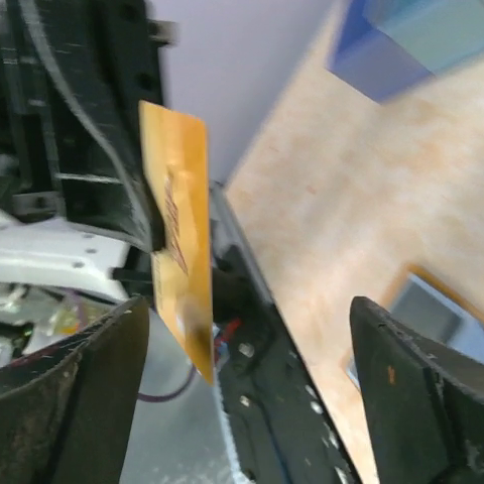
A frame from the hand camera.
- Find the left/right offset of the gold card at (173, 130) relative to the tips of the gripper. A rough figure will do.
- From here, 1 in to the left.
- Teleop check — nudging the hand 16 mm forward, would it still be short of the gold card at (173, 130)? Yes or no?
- yes
